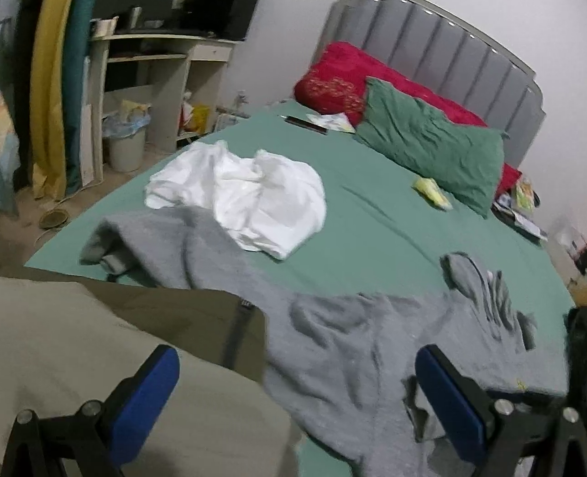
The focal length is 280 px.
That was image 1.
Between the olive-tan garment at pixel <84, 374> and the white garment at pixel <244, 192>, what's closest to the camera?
olive-tan garment
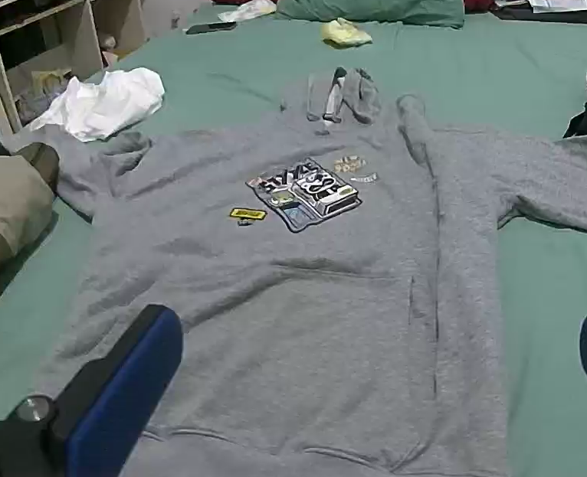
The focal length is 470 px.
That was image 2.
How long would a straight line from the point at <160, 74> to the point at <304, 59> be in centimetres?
37.5
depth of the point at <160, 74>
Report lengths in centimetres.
111.6
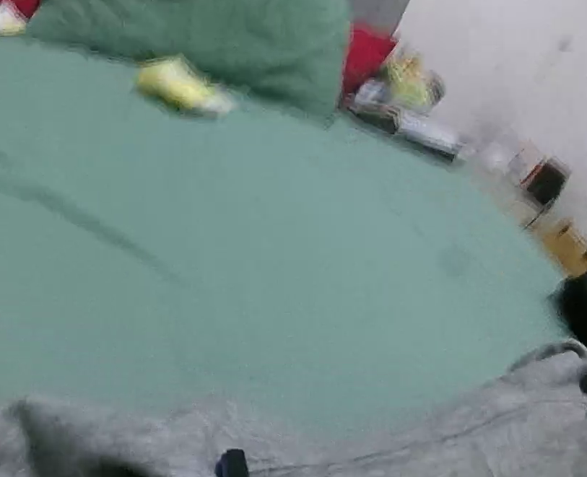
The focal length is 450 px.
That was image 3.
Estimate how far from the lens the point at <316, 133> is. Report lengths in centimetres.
76.3
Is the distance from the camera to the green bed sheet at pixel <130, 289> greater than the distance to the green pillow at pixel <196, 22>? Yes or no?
No.
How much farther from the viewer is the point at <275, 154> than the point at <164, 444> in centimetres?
46.6
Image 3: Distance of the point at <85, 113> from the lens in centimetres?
45.4
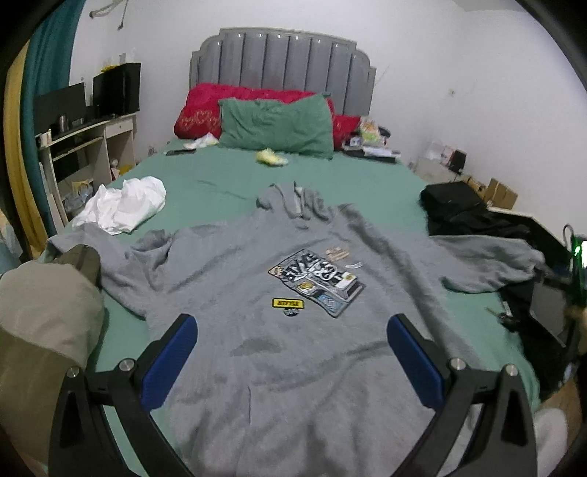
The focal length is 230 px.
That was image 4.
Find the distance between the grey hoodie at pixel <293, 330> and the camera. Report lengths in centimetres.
31.0
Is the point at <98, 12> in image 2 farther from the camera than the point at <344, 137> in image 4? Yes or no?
Yes.
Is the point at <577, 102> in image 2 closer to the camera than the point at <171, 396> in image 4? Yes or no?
No.
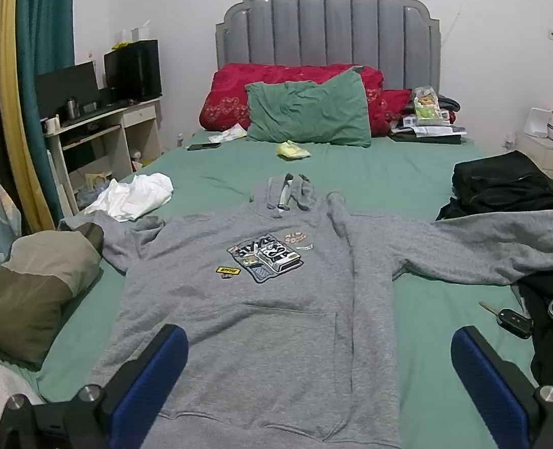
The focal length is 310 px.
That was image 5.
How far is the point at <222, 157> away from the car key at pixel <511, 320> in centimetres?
120.3
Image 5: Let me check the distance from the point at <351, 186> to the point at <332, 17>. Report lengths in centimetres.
146.2
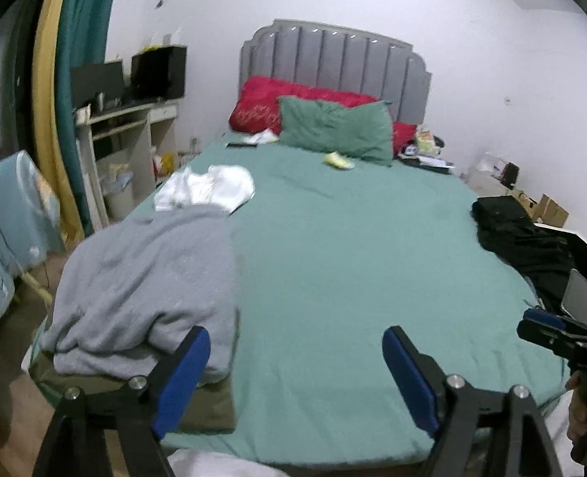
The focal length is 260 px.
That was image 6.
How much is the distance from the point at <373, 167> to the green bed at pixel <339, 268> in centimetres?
88.2
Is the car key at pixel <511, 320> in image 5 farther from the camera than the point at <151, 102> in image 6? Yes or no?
No.
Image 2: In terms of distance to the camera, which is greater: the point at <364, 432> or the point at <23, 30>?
point at <23, 30>
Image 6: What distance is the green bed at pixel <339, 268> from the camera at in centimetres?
53.1
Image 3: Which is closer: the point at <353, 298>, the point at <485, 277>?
point at <353, 298>
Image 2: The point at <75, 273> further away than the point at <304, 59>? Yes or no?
No.
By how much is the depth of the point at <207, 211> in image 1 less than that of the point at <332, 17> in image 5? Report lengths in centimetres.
131.8
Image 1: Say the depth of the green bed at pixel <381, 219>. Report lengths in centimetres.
59.4
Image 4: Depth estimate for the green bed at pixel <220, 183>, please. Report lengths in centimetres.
70.9
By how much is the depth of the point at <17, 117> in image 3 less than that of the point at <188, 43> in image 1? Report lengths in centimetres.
73.4
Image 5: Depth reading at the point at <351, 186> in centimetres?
91.3
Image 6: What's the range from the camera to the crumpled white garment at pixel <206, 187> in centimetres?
71.9
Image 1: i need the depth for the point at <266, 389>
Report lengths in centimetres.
23.5
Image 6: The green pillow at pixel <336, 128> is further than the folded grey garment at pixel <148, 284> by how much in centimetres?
106.2
